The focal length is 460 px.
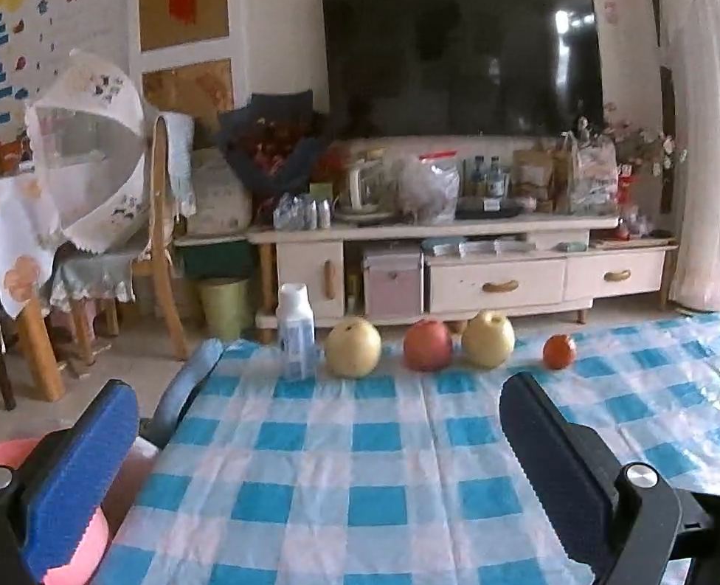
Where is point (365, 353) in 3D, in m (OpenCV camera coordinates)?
(0.008, 0.084, 0.621)

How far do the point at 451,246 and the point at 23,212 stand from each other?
148.1cm

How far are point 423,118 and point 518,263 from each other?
68.2cm

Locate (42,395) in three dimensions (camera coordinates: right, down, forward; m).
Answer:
(-1.092, 0.390, 1.270)

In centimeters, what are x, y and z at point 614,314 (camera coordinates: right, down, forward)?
(109.8, 11.4, 173.3)

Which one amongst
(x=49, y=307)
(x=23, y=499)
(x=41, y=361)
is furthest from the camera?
(x=49, y=307)

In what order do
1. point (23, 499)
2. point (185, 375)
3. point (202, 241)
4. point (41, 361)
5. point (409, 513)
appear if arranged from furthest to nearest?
point (202, 241), point (41, 361), point (185, 375), point (409, 513), point (23, 499)

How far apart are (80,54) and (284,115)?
81.2 cm

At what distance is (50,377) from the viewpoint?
1.259m

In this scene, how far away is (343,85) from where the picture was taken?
1.648 metres

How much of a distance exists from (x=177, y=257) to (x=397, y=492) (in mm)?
1501

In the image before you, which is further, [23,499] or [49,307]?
[49,307]

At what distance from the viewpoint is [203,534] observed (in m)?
0.358

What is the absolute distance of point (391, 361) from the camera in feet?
2.247

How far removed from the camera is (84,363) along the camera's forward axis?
1520 millimetres

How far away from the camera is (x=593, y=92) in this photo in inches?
65.56

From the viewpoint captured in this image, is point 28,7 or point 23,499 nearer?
point 23,499

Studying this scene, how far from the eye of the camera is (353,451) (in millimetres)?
486

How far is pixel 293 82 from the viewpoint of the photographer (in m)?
1.672

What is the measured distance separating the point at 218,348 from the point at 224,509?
363 millimetres

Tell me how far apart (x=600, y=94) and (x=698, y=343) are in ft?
4.902

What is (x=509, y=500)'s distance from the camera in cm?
39.5

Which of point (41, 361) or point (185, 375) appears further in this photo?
point (41, 361)
